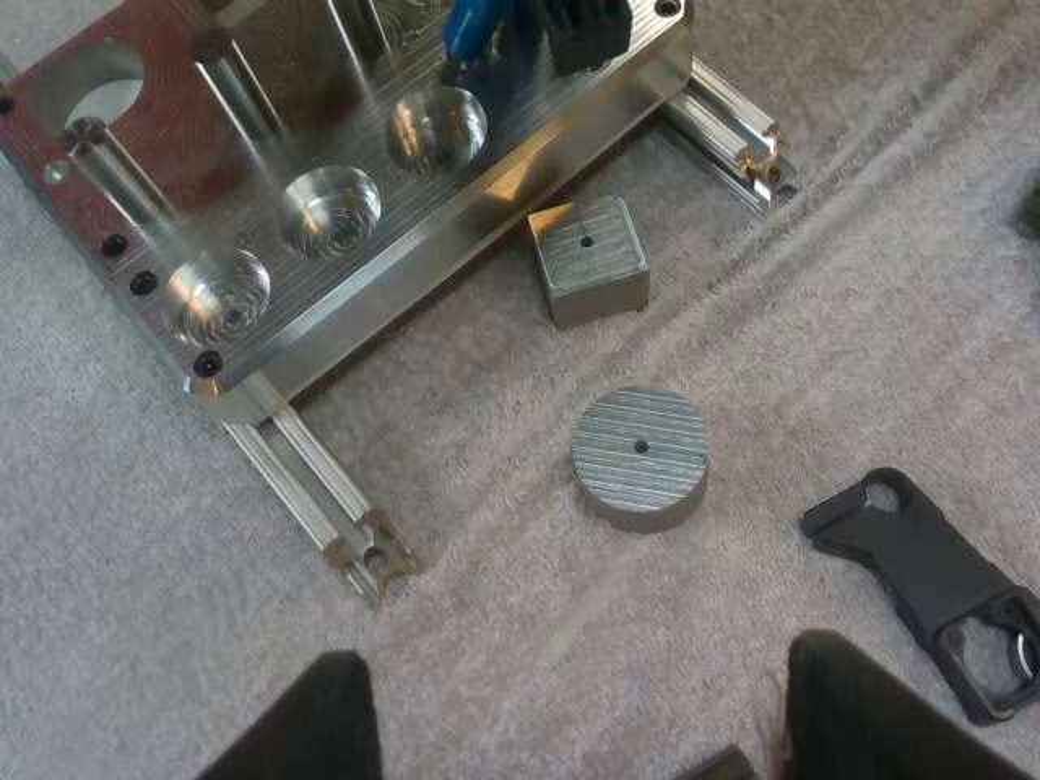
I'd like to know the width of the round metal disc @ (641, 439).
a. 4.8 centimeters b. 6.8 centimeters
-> a
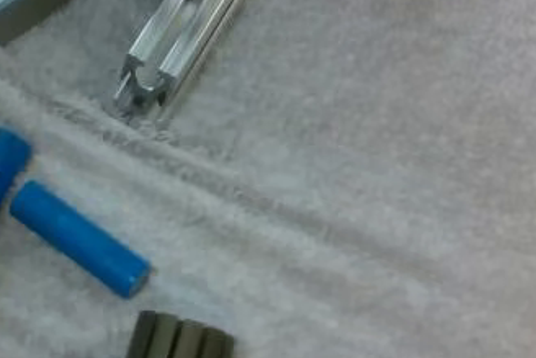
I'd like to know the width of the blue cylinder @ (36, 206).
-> 1.7 centimeters.
